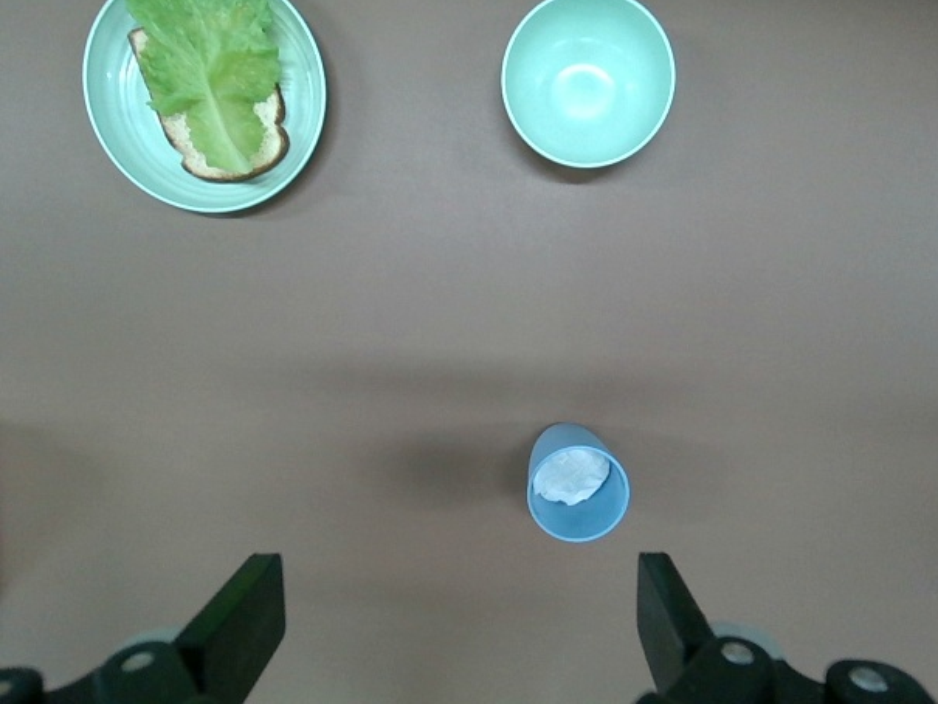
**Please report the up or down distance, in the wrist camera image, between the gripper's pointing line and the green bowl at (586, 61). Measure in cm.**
26.1 up

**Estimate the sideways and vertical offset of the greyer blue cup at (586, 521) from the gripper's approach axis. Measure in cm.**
8.3 right, 12.4 down

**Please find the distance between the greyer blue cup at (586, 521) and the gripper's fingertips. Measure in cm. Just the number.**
36.9

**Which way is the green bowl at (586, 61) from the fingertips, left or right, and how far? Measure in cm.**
8.1 right

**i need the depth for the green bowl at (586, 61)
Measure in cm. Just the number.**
49.5

